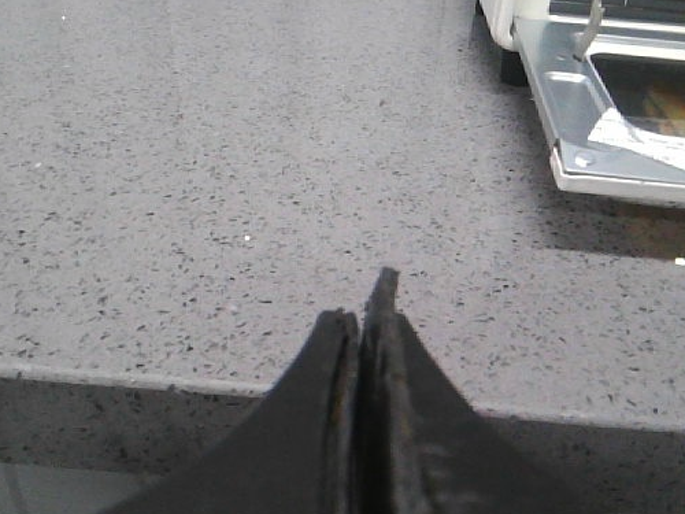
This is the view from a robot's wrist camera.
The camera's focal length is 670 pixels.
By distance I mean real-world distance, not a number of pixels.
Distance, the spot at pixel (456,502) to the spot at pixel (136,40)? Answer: 40.1 cm
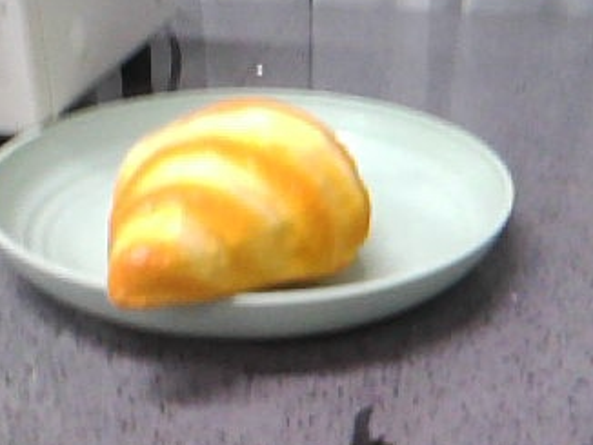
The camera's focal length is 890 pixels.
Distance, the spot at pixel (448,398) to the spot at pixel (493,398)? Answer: 1.3 cm
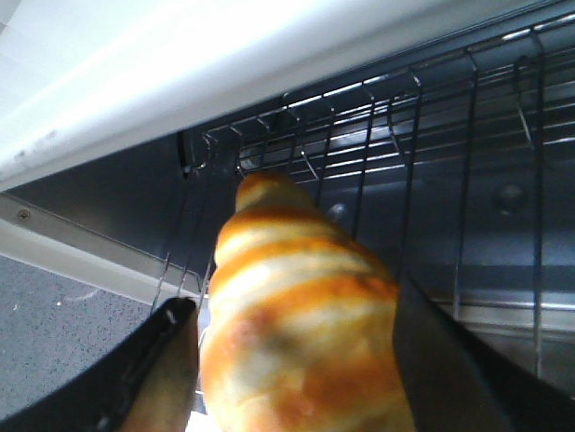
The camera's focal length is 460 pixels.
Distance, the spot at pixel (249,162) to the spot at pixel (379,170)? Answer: 9.1 cm
